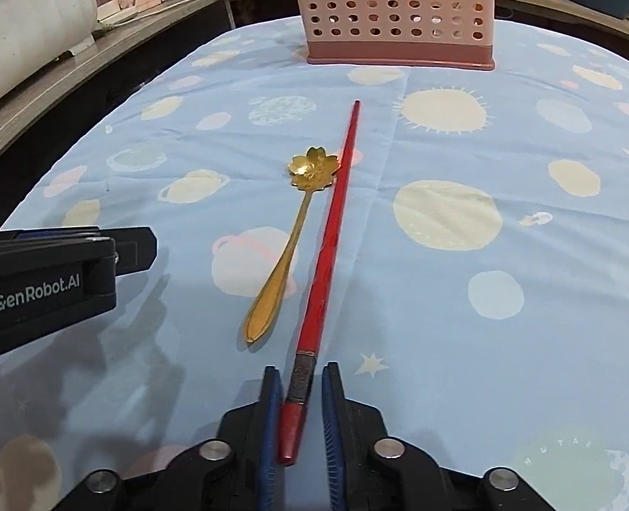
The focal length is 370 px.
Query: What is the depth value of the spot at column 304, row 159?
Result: 8.0 in.
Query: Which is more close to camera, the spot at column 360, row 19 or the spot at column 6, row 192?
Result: The spot at column 360, row 19.
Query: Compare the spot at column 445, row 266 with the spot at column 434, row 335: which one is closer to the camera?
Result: The spot at column 434, row 335.
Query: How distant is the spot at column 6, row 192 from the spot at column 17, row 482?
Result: 23.3 in.
